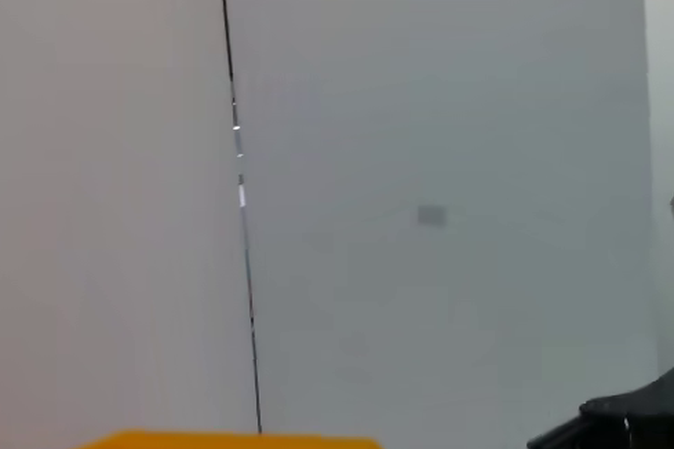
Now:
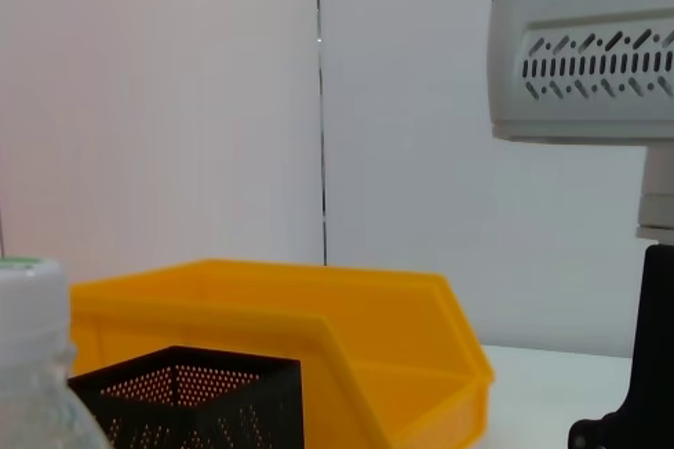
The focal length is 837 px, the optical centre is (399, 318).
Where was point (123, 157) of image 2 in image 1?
[37, 327]
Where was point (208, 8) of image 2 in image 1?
[127, 170]
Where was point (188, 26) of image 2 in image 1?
[105, 189]
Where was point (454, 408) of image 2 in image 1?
out of view
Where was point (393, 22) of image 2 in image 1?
[315, 169]
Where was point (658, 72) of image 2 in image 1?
moved
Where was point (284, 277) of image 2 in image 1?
[210, 448]
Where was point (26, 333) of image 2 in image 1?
out of view
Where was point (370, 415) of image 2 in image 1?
out of view
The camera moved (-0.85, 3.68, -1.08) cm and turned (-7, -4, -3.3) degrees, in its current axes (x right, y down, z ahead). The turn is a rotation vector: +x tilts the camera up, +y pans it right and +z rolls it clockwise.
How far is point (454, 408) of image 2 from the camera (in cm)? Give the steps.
Same point in image 1: out of view, so can't triangulate
Estimated depth ≈ 45.6 cm
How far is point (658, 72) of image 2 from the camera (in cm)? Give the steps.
Same point in image 1: it moved, so can't triangulate
Estimated depth ≈ 21.7 cm
